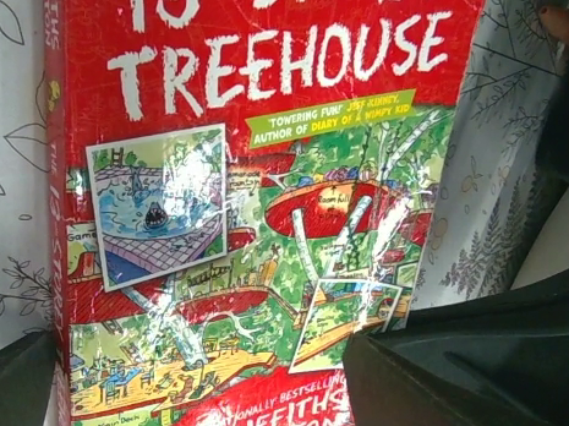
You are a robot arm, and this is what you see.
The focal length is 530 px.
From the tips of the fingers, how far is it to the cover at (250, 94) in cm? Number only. 6.8
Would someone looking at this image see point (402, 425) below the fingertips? yes
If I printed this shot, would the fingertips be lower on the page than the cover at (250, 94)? yes
